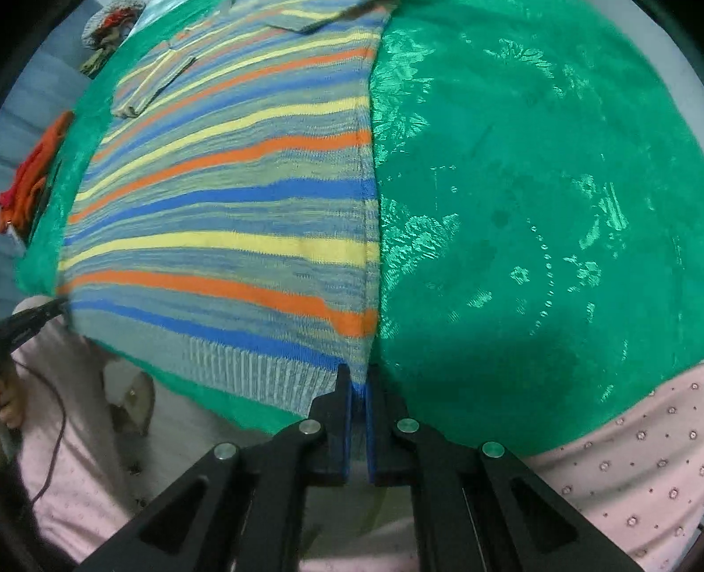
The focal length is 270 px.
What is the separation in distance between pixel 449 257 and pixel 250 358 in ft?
0.315

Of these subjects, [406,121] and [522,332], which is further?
[406,121]

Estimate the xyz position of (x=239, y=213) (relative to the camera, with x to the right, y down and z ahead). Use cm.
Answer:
(-5.6, -3.7, 12.5)

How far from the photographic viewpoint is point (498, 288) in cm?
9.4

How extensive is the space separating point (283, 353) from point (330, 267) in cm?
4.2

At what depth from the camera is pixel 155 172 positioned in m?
0.153

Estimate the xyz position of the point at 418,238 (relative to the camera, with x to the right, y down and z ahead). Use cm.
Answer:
(2.6, -1.9, 10.4)

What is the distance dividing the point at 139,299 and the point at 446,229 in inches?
7.10

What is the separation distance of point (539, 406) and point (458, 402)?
37 millimetres

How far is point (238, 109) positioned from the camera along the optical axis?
14.0cm

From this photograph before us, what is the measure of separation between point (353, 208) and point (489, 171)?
0.203 ft

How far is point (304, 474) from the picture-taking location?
0.058 meters

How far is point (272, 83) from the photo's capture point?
13.7 cm

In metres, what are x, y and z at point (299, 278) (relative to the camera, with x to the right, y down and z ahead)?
(-0.022, -0.003, 0.112)

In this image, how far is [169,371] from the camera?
0.129 metres

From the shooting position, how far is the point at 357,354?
0.334 feet

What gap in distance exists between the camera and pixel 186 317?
0.417ft

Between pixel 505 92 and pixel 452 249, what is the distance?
0.337 feet

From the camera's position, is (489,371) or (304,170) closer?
(489,371)

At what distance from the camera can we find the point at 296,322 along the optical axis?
4.38 inches

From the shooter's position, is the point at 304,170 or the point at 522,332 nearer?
the point at 522,332
